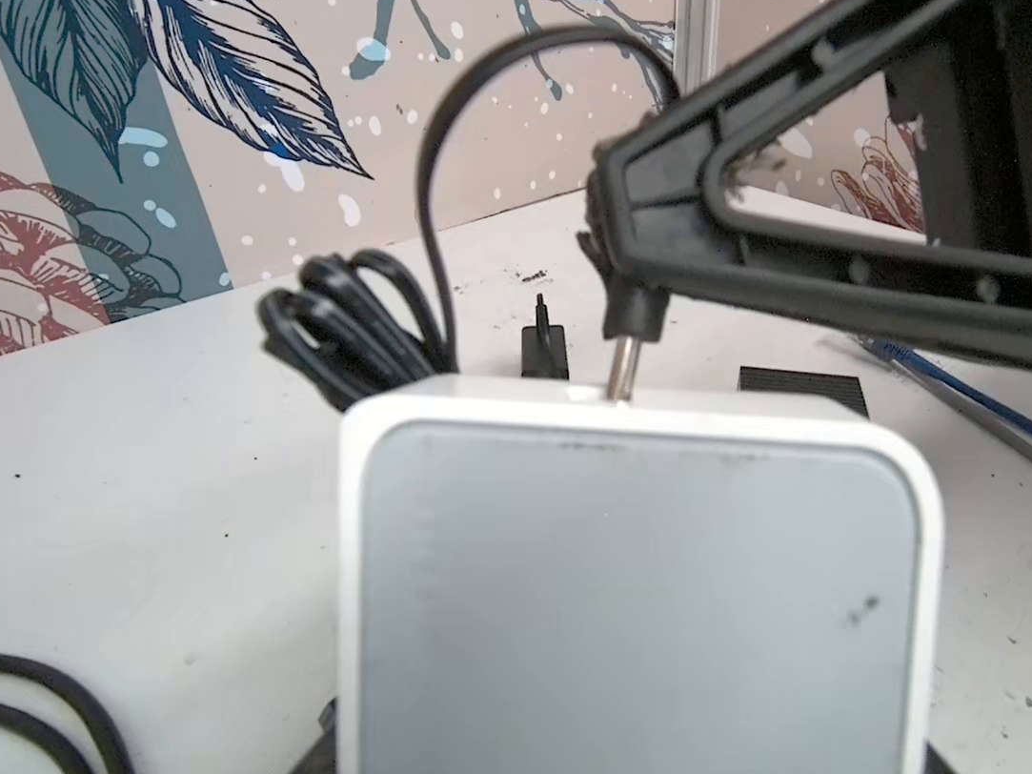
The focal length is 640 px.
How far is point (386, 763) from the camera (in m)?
0.074
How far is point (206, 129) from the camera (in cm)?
50.1
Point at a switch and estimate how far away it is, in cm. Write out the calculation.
Pixel: (633, 647)
Opposite edges: (337, 662), (933, 664)
Size in pixels = √((933 − 337)² + (664 − 662)²) = 596 px
Physical size ≈ 6.8 cm
Distance from the camera = focal length × physical size ÷ size in pixels = 640 × 6.8 ÷ 596 = 7.3 cm
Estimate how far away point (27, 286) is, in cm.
45.3
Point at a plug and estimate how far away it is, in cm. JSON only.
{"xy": [633, 321], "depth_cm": 8.6}
